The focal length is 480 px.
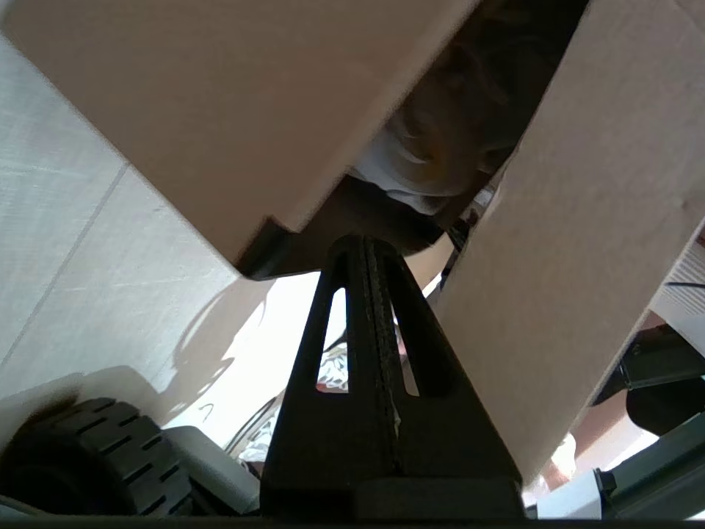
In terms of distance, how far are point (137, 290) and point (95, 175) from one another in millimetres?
107

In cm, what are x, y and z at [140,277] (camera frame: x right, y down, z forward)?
(-14.0, 0.9, 30.5)

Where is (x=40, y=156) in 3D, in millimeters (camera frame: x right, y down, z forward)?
(-136, -47, 198)

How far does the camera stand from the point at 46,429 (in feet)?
0.930

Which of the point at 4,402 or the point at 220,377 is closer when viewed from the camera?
the point at 4,402

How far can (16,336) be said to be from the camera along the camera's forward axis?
25.0 cm

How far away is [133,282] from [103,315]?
0.095ft

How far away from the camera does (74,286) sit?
262mm

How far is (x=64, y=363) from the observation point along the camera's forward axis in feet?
0.978

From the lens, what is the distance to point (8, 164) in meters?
0.188

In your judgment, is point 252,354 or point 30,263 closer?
point 30,263

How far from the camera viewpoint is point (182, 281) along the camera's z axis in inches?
13.84

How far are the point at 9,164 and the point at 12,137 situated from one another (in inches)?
0.52

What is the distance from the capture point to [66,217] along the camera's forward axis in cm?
22.9

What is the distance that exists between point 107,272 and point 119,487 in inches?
5.02

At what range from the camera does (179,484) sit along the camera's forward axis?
302 mm

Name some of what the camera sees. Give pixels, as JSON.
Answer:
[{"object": "white shoe", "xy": [416, 165]}]

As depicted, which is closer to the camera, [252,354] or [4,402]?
[4,402]
